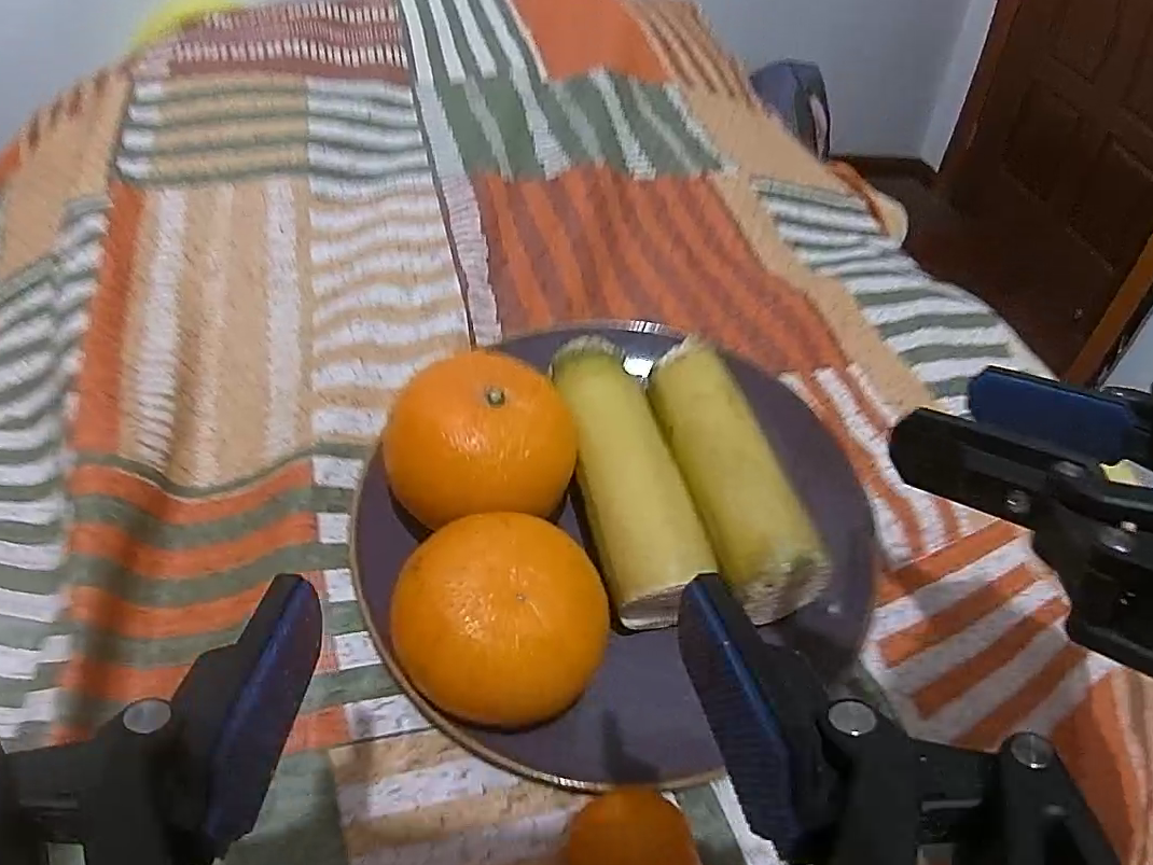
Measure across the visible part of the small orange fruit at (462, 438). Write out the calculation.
Actual span ≈ 6.5 cm
Opposite edges: (380, 447), (573, 427)
Apparent span = √((573 - 380)² + (447 - 427)²) = 194 px
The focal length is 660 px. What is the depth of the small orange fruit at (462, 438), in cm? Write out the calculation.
Depth = focal length · actual span / apparent span = 660 · 6.5 / 194 = 22.1 cm
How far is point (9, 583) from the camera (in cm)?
20.4
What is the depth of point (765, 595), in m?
0.198
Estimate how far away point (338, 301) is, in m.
0.312
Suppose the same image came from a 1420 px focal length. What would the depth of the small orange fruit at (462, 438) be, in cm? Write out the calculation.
Depth = focal length · actual span / apparent span = 1420 · 6.5 / 194 = 47.6 cm
